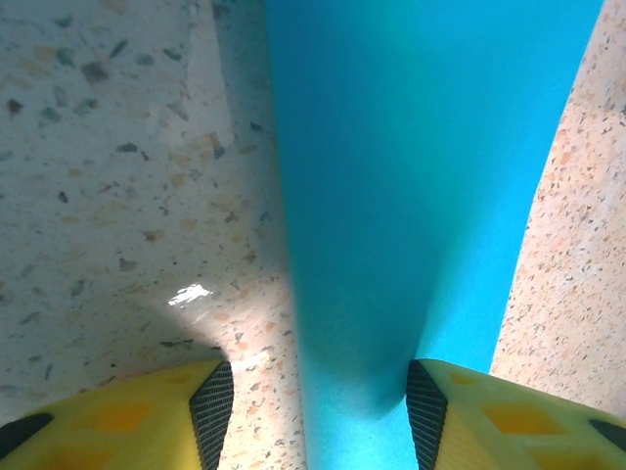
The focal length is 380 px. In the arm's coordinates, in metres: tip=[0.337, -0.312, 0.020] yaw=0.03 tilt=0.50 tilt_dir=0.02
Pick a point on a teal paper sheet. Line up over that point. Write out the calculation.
Teal paper sheet: at (421, 107)
Spot straight below the gripper: (307, 359)
Gap right in the image ≈ 0.025 m
Gap up in the image ≈ 0.061 m
Image right, in the arm's axes = (cos(yaw), sin(yaw)) = (cos(0.03), sin(0.03)) = (1.000, 0.030)
Image up, in the arm's axes = (-sin(yaw), cos(yaw)) = (-0.030, 1.000)
Move = gap right * image right + gap up * image up = 0.025 * (1.000, 0.030) + 0.061 * (-0.030, 1.000) = (0.023, 0.062) m
Target = tip + move = (0.337, -0.312) + (0.023, 0.062) = (0.360, -0.250) m
Length of the move = sqrt(0.023^2 + 0.062^2) = 0.066 m
Lined up already (within 0.02 m)? 0.066 >= 0.02, so no
